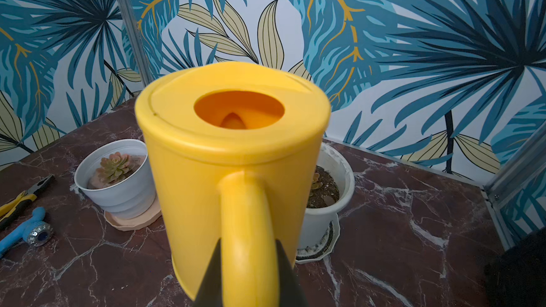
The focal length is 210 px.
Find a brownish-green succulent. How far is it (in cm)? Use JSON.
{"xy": [115, 169], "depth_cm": 41.0}
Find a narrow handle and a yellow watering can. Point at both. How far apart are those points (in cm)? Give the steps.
Narrow handle: pixel (249, 261), depth ≈ 5.5 cm
Yellow watering can: pixel (245, 196), depth ≈ 6.7 cm
Gap across the image ≈ 1.2 cm
Depth gap = 6.7 - 5.5 = 1.2 cm
Straight-line distance = √(gap across the image² + depth gap²) = √(1.2² + 1.2²) = 1.7 cm
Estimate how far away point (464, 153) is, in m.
0.539
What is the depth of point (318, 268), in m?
0.382
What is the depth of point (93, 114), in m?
0.792
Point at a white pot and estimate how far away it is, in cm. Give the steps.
Position in the image: (126, 199)
Edges: (106, 144), (122, 218)
Size in the image = √((122 - 106)² + (218 - 144)²) = 76 px
Physical size ≈ 14.9 cm
Depth = focal length × physical size / size in the image = 210 × 14.9 / 76 = 41.2 cm
